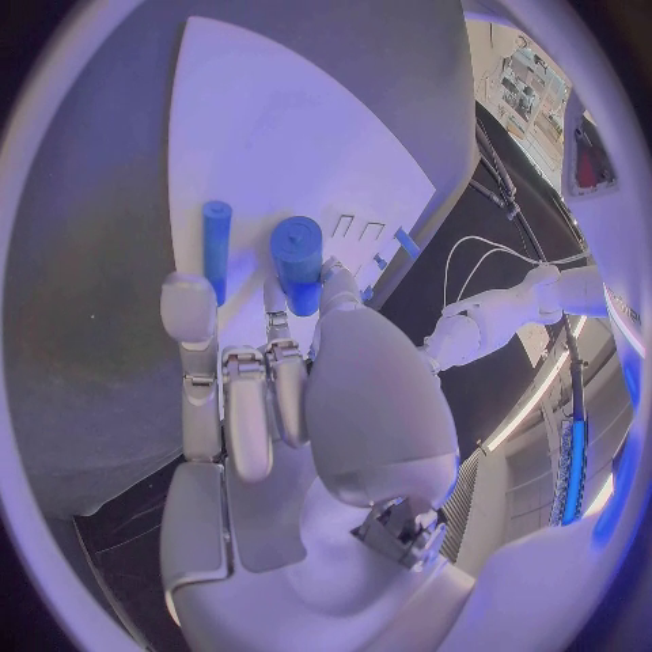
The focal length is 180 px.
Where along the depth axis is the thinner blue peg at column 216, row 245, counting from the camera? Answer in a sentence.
The camera depth at the thinner blue peg at column 216, row 245 is 7.5cm.

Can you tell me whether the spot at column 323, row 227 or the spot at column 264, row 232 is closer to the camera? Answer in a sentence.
Of the spot at column 323, row 227 and the spot at column 264, row 232, nearest the camera position is the spot at column 264, row 232.

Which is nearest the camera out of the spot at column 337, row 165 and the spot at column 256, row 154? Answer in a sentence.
When the spot at column 337, row 165 and the spot at column 256, row 154 are compared by distance to the camera, the closer is the spot at column 256, row 154.

